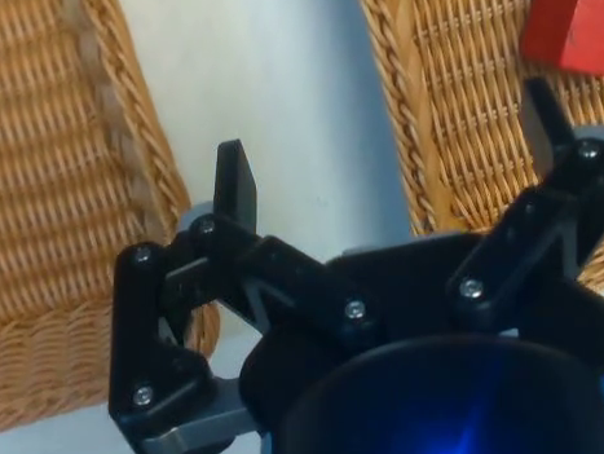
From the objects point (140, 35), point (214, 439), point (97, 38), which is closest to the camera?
point (214, 439)

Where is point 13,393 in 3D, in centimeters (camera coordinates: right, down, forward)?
(-14.6, 8.4, 39.7)

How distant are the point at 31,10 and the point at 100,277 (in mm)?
145

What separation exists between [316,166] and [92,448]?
22.6 cm

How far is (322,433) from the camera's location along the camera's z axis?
11.7 cm

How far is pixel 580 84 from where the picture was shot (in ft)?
1.359

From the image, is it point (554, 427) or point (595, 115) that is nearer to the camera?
point (554, 427)

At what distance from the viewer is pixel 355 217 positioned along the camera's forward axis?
1.461ft

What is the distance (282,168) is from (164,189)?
8.5cm

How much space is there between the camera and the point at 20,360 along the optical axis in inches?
16.46

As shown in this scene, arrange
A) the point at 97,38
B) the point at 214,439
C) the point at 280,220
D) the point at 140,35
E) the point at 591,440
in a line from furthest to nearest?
1. the point at 280,220
2. the point at 140,35
3. the point at 97,38
4. the point at 214,439
5. the point at 591,440

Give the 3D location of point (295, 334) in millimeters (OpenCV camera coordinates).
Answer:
(-1, 20, 148)

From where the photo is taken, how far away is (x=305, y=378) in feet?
0.453

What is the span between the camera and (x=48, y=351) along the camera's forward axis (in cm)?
42.1

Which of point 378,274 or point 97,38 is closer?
point 378,274

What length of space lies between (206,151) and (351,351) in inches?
11.85

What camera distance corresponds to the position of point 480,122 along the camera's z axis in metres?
0.417

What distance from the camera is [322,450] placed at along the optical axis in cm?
11.4

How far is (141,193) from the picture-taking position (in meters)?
0.421

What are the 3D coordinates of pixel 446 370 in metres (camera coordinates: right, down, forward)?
(0.022, 0.021, 0.118)

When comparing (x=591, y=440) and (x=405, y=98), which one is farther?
(x=405, y=98)

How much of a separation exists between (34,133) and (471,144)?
0.230 meters
